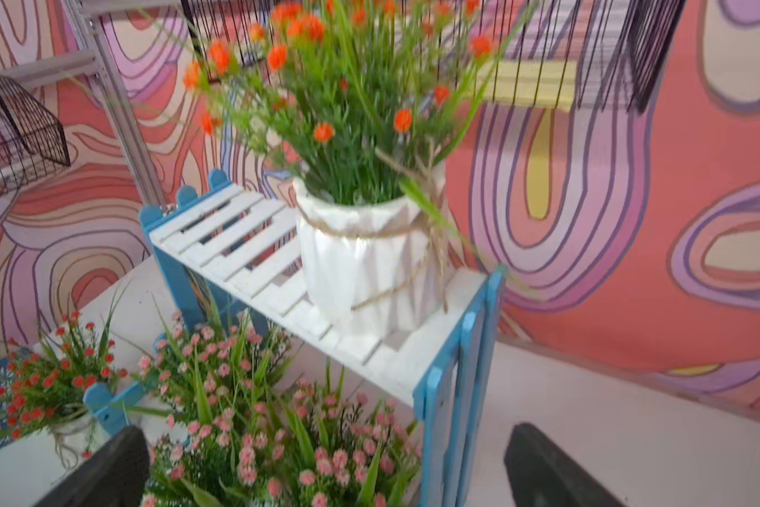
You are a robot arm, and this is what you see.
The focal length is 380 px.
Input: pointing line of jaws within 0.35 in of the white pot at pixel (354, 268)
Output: no
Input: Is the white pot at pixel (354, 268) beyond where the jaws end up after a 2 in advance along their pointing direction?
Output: yes
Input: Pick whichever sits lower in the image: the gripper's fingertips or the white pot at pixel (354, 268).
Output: the gripper's fingertips
